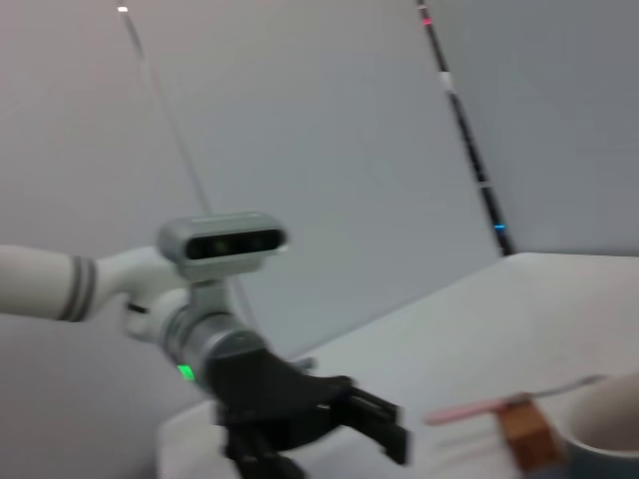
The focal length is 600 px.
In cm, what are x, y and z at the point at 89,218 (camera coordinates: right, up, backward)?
(-30.9, 3.0, -79.4)

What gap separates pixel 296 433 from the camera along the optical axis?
396 mm

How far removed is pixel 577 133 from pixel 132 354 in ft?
2.110

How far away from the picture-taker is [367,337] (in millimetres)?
843

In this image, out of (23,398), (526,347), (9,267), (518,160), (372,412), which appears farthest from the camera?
(518,160)

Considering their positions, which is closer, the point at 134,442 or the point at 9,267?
the point at 9,267

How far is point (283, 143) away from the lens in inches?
34.23

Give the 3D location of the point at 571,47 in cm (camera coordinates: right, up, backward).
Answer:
(28.6, 22.7, -71.5)

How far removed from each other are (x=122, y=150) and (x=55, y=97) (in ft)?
0.335

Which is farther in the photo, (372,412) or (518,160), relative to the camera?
(518,160)

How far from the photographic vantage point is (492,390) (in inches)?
21.56

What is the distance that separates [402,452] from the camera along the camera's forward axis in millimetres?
402

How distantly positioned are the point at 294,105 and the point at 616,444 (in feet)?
2.185

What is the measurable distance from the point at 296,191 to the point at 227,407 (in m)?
0.507

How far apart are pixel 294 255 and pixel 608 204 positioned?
0.422 metres

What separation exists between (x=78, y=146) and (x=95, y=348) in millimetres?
265

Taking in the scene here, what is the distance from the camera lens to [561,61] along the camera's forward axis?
738mm

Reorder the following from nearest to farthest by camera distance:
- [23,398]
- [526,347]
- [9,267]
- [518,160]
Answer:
[9,267] < [526,347] < [23,398] < [518,160]

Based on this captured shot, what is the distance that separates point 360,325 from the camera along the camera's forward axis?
2.991ft

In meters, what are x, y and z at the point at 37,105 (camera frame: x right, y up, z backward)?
(-0.366, 0.172, -0.774)

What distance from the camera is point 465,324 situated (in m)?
0.744

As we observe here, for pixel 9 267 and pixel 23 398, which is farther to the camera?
pixel 23 398

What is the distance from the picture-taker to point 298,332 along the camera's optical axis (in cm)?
88.4
